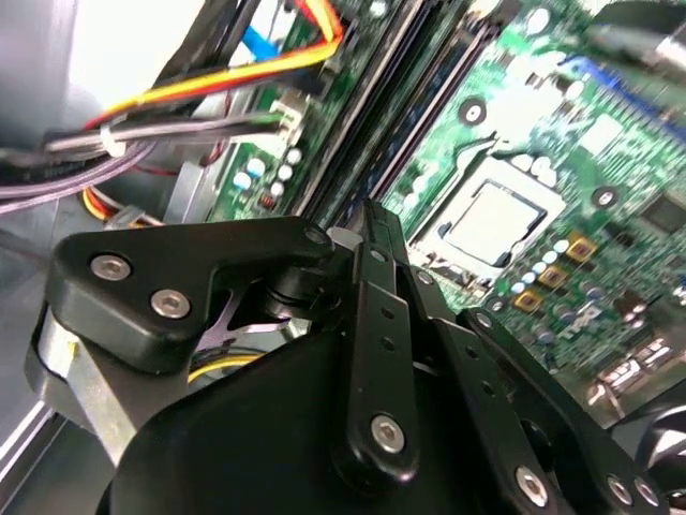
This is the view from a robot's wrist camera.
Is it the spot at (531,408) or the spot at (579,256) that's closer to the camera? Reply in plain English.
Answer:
The spot at (531,408) is the nearer one.
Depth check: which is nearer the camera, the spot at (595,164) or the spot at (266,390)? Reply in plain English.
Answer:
That would be the spot at (266,390).
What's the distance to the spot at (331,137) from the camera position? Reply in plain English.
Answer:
It's about 18.0 cm away.
